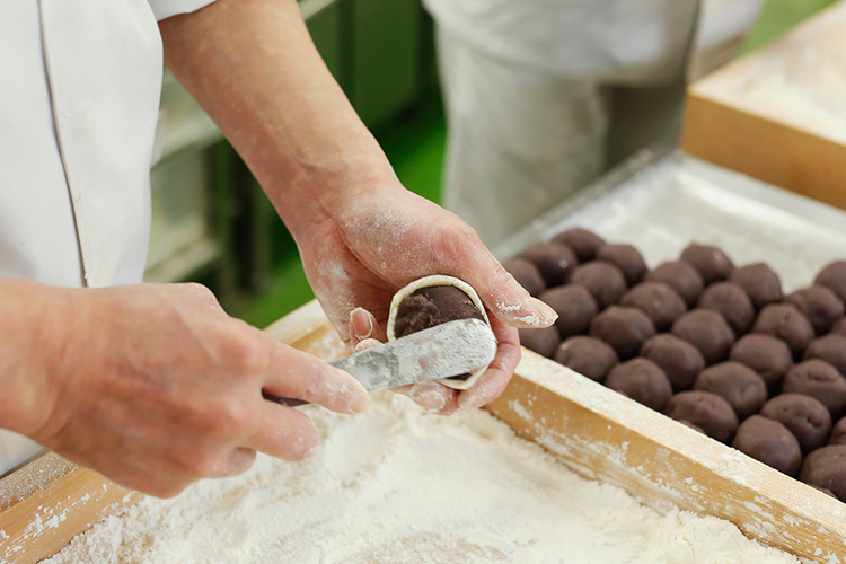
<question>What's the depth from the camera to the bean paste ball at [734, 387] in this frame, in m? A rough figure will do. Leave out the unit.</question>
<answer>0.64</answer>
